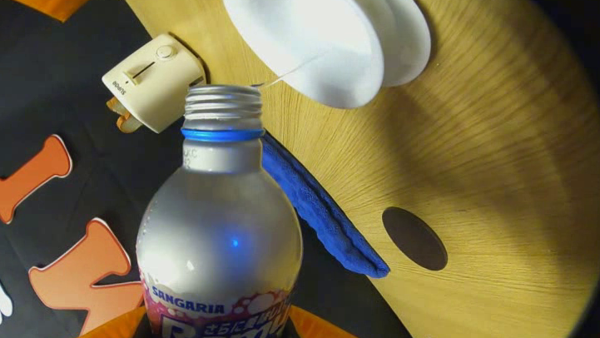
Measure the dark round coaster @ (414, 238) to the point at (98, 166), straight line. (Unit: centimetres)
62
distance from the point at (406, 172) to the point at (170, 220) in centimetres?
18
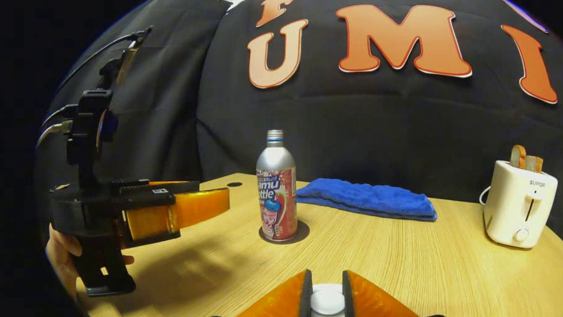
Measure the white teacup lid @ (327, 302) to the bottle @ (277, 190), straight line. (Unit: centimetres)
22
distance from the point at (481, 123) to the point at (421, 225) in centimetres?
34
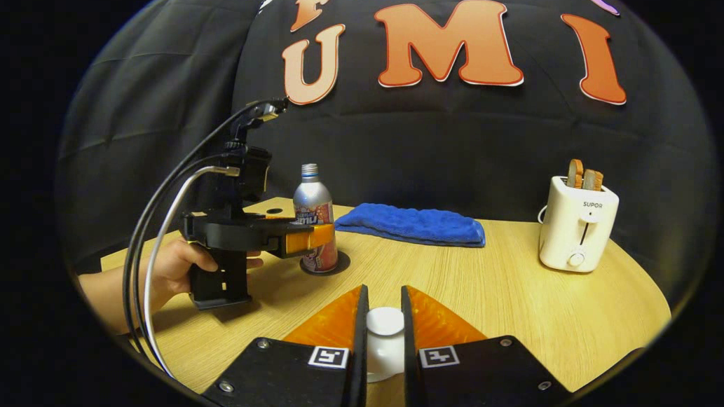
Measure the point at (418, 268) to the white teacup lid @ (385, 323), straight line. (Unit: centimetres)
28
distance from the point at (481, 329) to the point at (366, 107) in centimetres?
60
